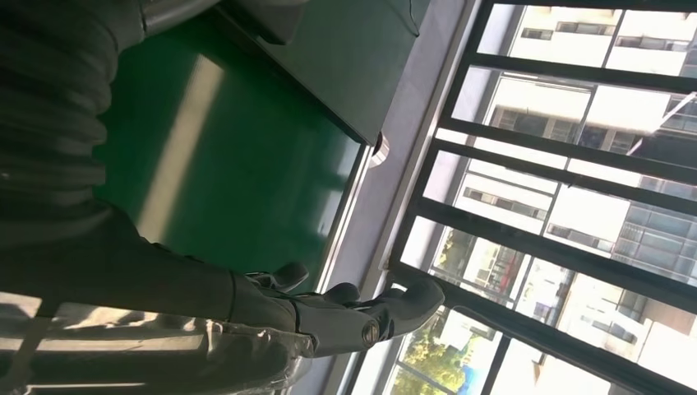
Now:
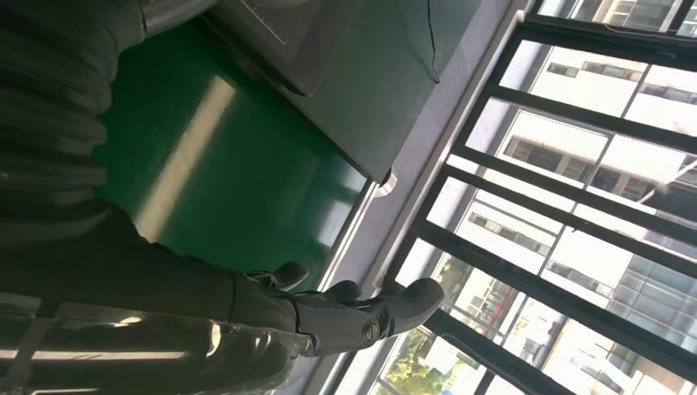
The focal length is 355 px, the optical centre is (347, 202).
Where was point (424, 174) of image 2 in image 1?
[415, 152]
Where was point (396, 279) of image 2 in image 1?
[401, 259]
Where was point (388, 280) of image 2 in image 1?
[393, 261]
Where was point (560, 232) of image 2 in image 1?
[556, 191]
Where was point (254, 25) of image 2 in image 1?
out of view
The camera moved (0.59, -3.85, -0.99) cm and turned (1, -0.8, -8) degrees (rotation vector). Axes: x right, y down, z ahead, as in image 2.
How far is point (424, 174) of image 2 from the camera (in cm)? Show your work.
Same point in image 1: (415, 152)
Lens distortion: small
With the camera's turn undone = (415, 152) rotated by (-1, 0.8, 8) degrees = (426, 168)
Parallax in y = 168 - 174 = -6 px, too small to triangulate
Depth by eye: about 201.9 cm
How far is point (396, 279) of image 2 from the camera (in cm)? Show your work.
Same point in image 1: (401, 259)
Lens distortion: small
With the camera's turn undone = (401, 259) rotated by (-1, 0.8, 8) degrees = (397, 273)
Parallax in y = 273 - 279 = -6 px, too small to triangulate
Depth by eye: about 213.4 cm
